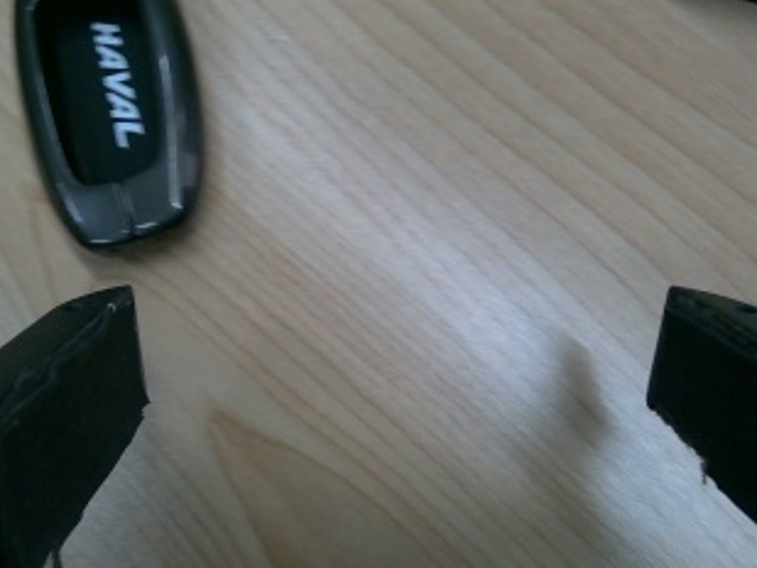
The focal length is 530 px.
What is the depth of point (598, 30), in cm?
13.8
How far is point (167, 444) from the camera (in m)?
0.112
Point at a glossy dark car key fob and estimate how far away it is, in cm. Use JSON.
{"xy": [111, 96], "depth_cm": 12.5}
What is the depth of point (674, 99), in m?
0.131
